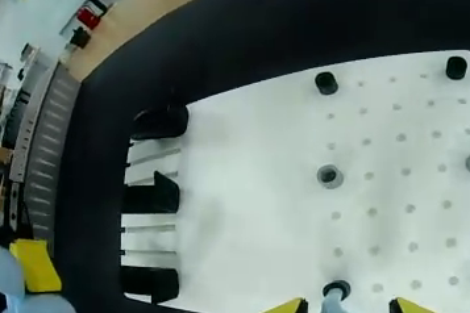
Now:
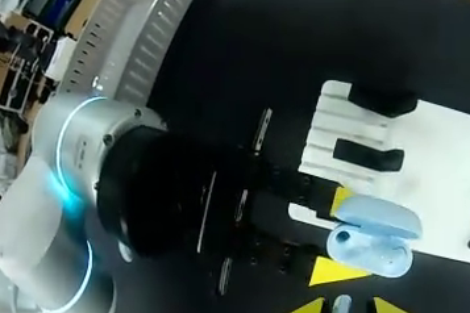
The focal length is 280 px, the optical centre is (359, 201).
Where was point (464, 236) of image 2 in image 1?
[316, 280]
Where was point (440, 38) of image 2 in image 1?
[248, 13]
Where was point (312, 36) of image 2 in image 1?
[135, 88]
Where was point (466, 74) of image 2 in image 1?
[281, 30]
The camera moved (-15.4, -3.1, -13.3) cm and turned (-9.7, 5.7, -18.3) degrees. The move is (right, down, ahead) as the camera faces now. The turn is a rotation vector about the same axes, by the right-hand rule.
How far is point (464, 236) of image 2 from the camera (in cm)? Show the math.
Match in image 1: (316, 280)
Lens distortion: too large to triangulate
Estimated depth ≈ 27.9 cm
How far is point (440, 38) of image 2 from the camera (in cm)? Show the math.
Match in image 1: (248, 13)
Lens distortion: too large to triangulate
Estimated depth ≈ 29.0 cm
